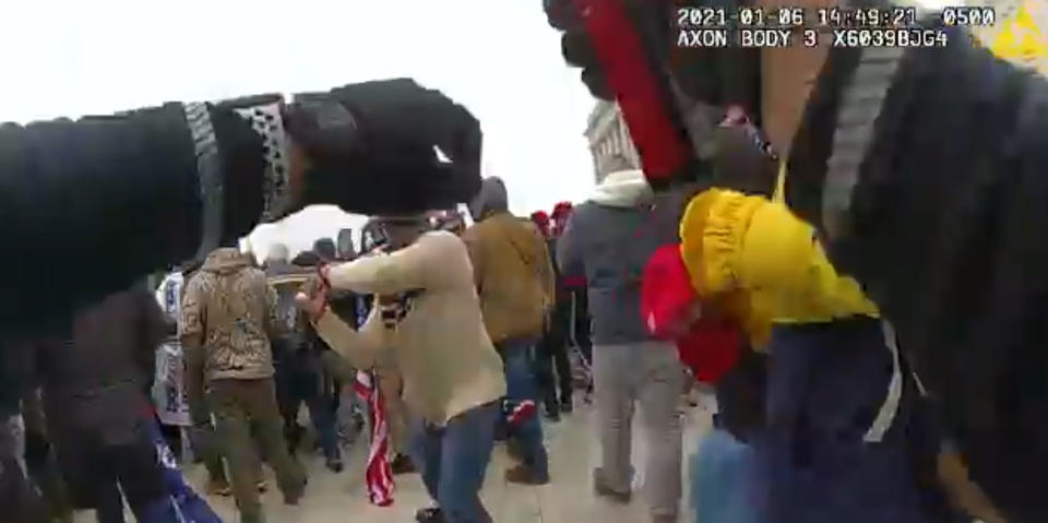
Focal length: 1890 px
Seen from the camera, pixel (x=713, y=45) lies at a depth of 288.4 cm.
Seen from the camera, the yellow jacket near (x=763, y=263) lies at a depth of 409.5 cm.
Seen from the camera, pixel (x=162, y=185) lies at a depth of 310.8 cm.
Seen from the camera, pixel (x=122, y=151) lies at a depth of 309.7 cm.
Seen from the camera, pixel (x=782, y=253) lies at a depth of 406.3 cm.
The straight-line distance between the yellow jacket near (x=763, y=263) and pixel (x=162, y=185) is 149.4 cm.
